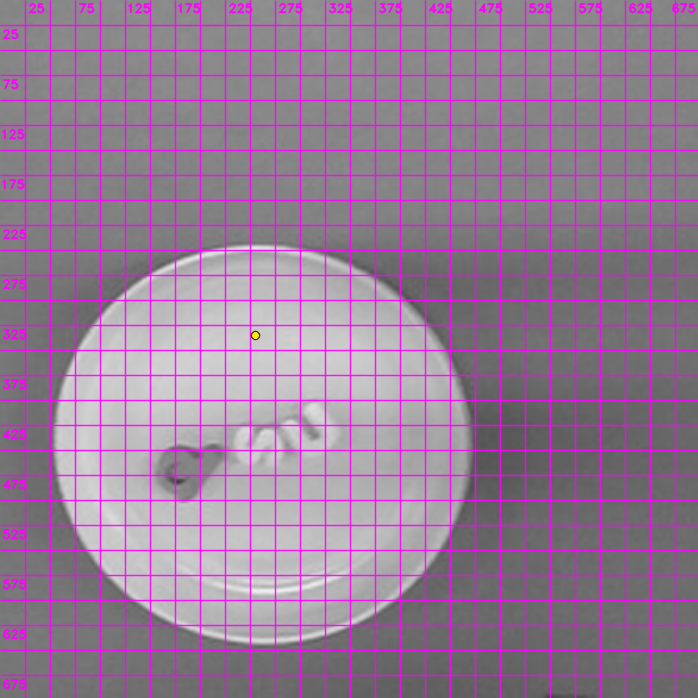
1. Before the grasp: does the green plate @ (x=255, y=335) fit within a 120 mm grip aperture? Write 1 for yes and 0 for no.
0
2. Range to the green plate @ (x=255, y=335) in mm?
563 mm
